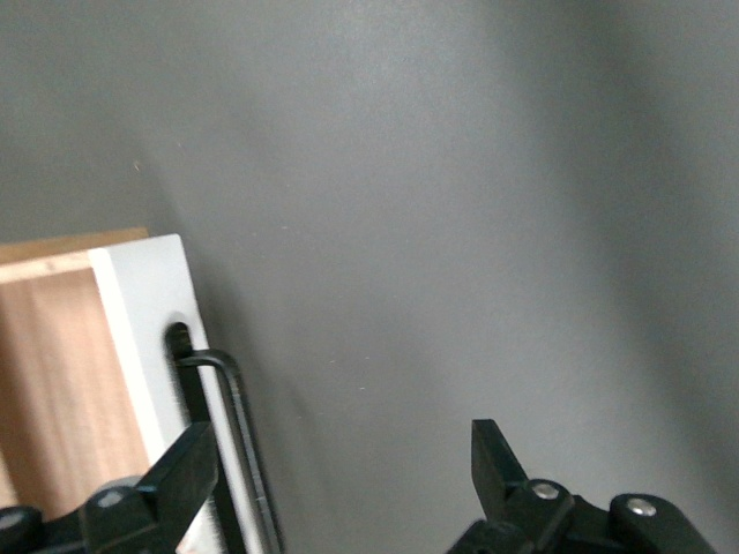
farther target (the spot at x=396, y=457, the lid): Lid not visible.
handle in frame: Yes.
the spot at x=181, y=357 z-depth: 277 millimetres.
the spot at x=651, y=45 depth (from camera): 371 millimetres.
